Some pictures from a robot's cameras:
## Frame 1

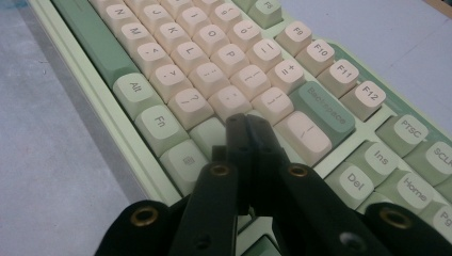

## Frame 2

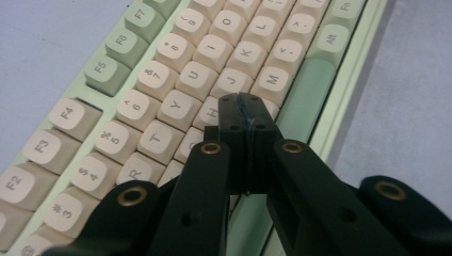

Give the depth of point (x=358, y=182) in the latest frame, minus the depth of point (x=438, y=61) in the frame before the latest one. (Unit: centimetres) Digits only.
-10.3
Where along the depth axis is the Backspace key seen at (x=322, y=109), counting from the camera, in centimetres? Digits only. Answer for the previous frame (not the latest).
12.1
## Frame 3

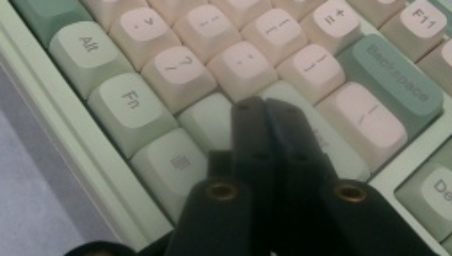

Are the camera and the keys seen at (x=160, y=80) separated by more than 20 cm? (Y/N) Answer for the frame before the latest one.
N
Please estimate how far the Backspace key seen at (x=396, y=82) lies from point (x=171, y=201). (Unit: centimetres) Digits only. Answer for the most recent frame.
8.1
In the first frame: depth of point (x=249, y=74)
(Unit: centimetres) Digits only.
12.9
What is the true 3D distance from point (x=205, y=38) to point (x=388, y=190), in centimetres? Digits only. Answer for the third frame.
7.4
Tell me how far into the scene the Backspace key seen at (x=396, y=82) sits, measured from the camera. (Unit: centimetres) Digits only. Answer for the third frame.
12.5
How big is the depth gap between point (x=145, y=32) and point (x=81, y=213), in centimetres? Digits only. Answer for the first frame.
2.5
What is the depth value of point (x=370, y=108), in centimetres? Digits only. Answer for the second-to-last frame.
13.6
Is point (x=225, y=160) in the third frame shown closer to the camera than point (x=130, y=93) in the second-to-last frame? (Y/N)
Y
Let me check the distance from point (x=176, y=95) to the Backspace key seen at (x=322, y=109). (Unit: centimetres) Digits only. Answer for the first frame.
7.6
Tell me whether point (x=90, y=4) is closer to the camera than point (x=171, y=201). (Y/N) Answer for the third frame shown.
N
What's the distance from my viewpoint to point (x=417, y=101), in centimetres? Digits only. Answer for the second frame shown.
13.4
